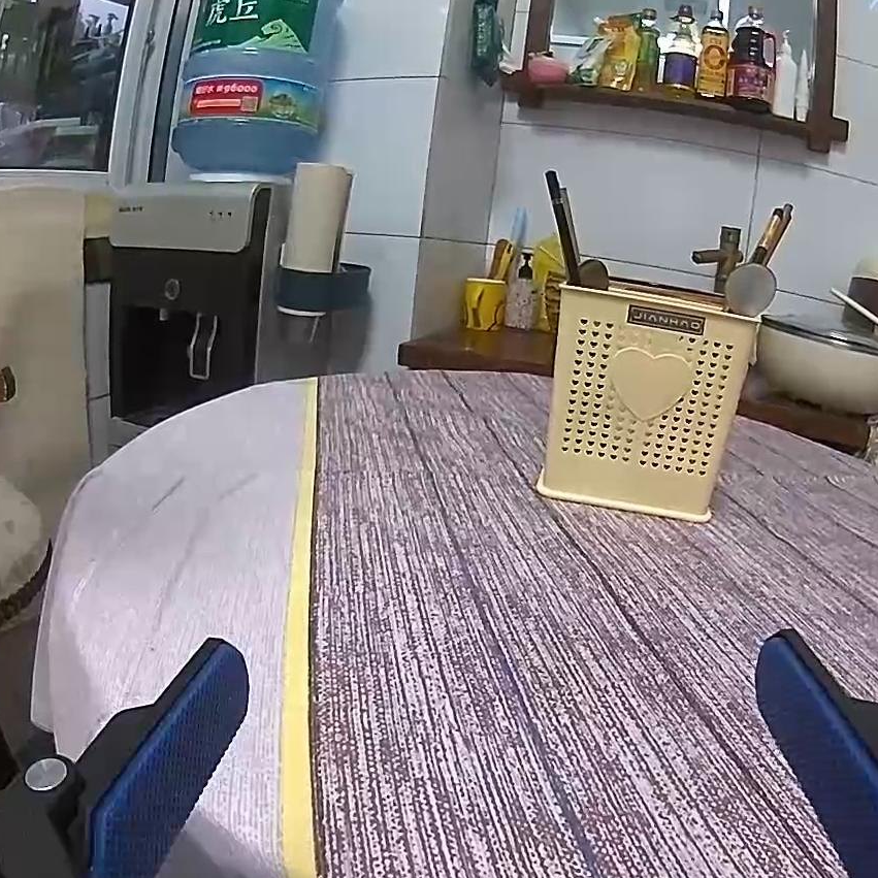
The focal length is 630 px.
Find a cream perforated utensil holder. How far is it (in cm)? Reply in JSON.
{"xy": [646, 369], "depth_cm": 42.4}
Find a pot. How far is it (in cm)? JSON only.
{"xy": [841, 369], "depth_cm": 87.2}
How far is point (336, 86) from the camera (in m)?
0.998
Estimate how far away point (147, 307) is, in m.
0.905
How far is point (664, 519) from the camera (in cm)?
45.3
